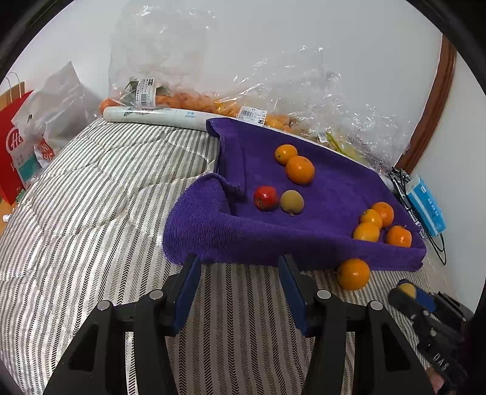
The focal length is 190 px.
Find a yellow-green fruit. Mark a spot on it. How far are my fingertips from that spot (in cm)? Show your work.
Where the fingertips would meet: pixel (239, 259), depth: about 13.1 cm
Yellow-green fruit: pixel (291, 201), depth: about 18.8 cm
Ahead = object depth - fingertip depth = 18.8 - 13.1 = 5.7 cm
Right of the fingertips: about 5.4 cm
Down from the fingertips: about -4.4 cm
Straight-line distance = sqrt(ahead^2 + right^2 + down^2) = sqrt(5.7^2 + 5.4^2 + (-4.4)^2) = 9.0 cm
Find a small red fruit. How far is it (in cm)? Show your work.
Position in the image: (265, 197)
Edges: (253, 198), (278, 198)
Size in the image = 278 - 253 = 25 px
Physical size: about 2.5 cm
Depth = focal length * physical size / size in the image = 190 * 2.5 / 25 = 19.0 cm
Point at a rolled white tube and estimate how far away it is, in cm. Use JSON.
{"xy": [158, 117], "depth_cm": 26.6}
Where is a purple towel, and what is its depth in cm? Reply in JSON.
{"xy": [303, 219], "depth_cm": 19.9}
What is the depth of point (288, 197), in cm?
18.9
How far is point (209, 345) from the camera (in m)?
0.10
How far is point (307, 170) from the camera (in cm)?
23.1
